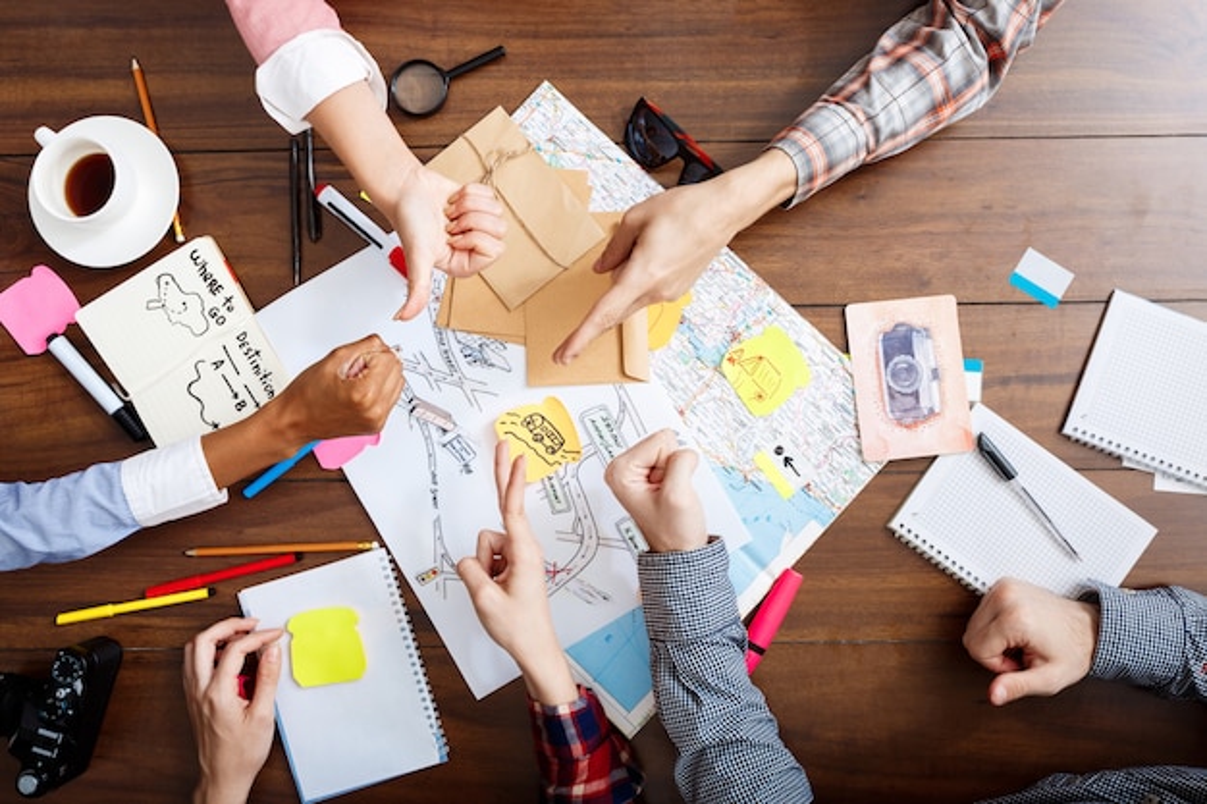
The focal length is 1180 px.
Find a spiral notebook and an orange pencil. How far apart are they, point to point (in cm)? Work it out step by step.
Spiral notebook: pixel (1007, 525), depth ≈ 106.5 cm
Orange pencil: pixel (155, 130), depth ≈ 110.6 cm
Offset across the image ≈ 86.5 cm
Depth offset = 110.6 − 106.5 = 4.1 cm
Distance = √(offset across the image² + depth offset²) = √(86.5² + 4.1²) = 86.6 cm
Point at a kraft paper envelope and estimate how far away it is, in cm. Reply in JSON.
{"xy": [525, 207], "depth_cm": 107.9}
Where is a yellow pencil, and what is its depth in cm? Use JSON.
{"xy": [284, 548], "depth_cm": 108.0}
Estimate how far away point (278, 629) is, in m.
1.071
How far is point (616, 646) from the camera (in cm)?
106.2
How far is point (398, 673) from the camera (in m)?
1.068
